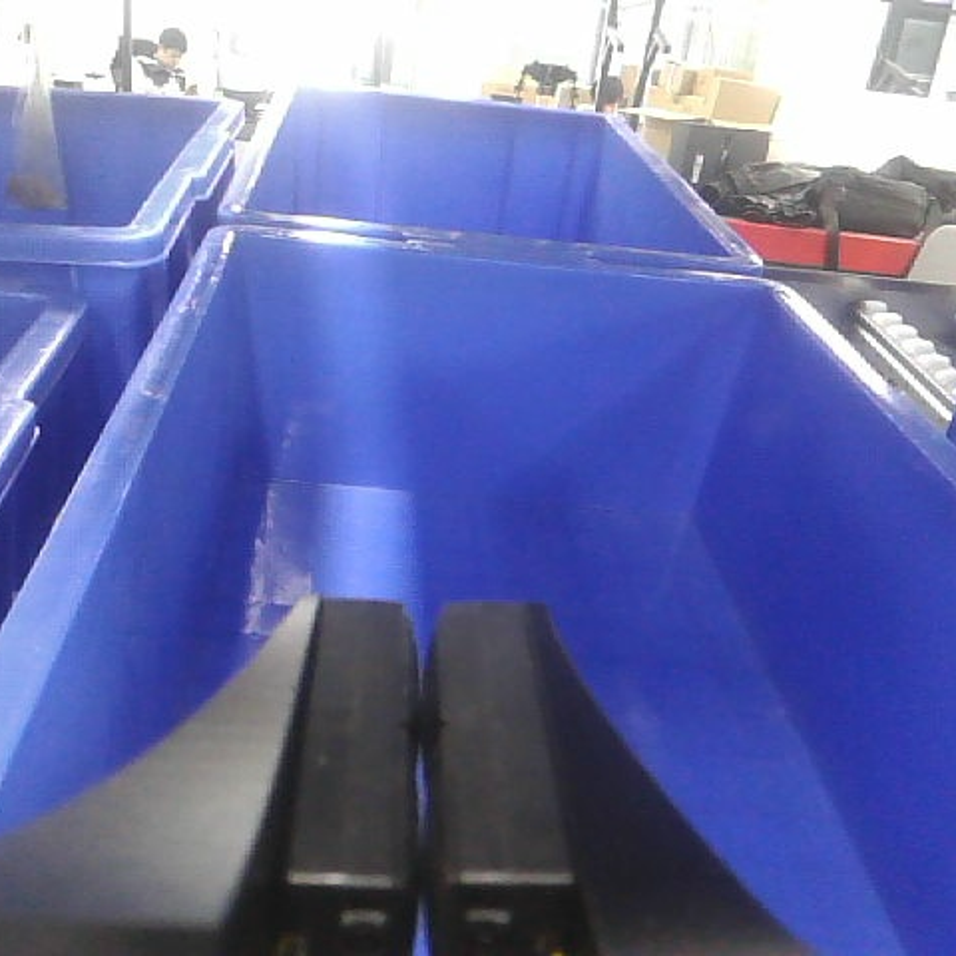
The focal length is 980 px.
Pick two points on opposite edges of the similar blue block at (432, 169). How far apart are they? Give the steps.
Real span ≈ 33.9 cm
Edges: (252, 149), (701, 201)
Span in pixels = √((701 - 252)² + (201 - 149)²) = 452 px
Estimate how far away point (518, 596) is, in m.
0.570
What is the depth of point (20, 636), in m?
0.263
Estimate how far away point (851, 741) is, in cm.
45.0
